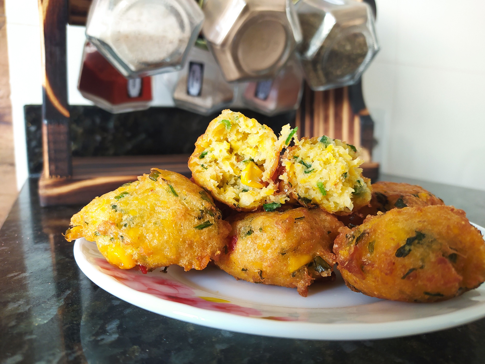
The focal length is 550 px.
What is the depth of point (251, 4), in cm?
33.1
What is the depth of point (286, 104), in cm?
44.1
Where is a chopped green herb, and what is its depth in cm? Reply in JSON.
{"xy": [409, 244], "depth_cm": 21.8}
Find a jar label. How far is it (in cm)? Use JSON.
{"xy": [195, 78], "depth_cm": 40.8}
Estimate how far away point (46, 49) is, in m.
0.353
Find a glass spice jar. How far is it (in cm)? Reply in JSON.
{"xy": [202, 83], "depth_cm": 40.8}
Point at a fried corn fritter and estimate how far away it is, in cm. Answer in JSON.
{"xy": [154, 224], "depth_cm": 24.0}
